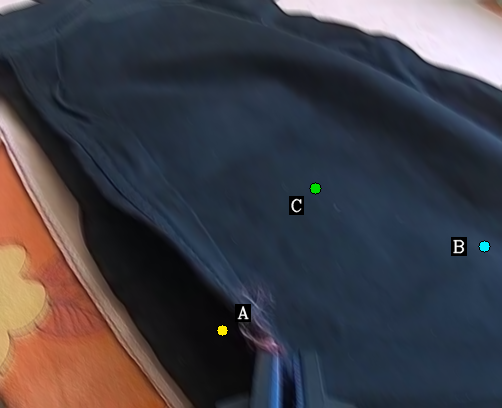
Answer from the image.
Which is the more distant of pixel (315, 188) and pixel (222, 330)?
pixel (315, 188)
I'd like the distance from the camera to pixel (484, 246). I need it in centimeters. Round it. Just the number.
17
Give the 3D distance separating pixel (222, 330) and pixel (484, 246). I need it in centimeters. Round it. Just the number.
12
